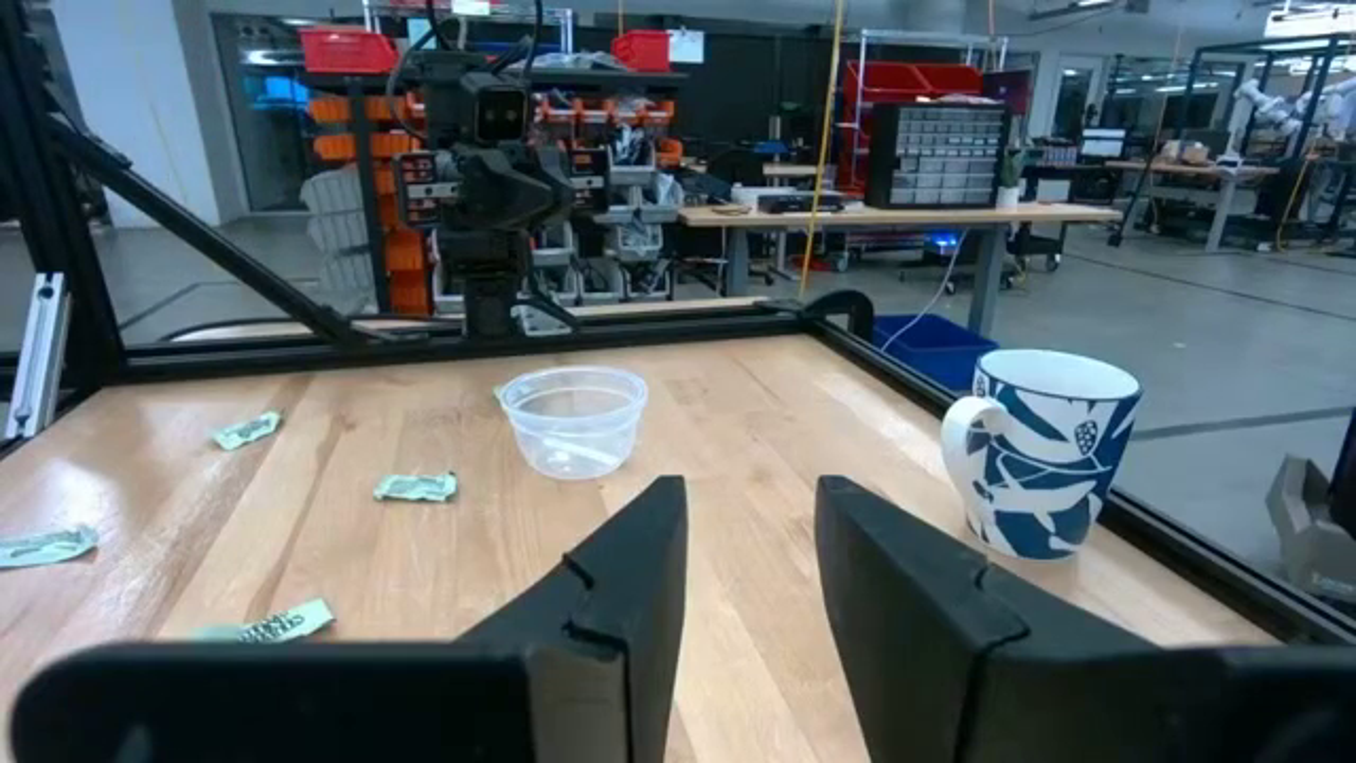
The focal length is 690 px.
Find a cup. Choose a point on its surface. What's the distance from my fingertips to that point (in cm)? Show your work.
Where the fingertips would meet: at (748, 502), depth ≈ 10.9 cm
Cup: at (1039, 431), depth ≈ 36.4 cm
Ahead = object depth − fingertip depth = 36.4 − 10.9 = 25.5 cm
Right of the fingertips ≈ 18.0 cm
Down from the fingertips ≈ 0.6 cm
Straight-line distance = √(ahead² + right² + down²) = √(25.5² + 18.0² + 0.6²) = 31.2 cm
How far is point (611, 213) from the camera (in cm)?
209.0
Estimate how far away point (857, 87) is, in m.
3.349
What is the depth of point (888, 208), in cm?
237.2
